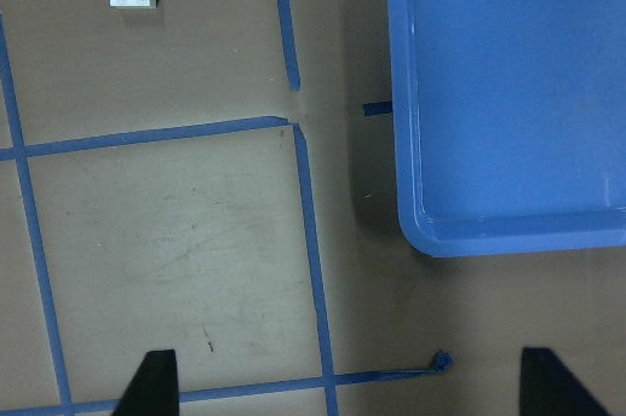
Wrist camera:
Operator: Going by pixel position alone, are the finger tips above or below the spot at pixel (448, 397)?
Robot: Above.
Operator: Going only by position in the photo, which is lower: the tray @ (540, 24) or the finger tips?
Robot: The finger tips.
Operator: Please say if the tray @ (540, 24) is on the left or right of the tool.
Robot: Right.
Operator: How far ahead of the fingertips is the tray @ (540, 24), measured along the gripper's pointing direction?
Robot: 31.8 cm.
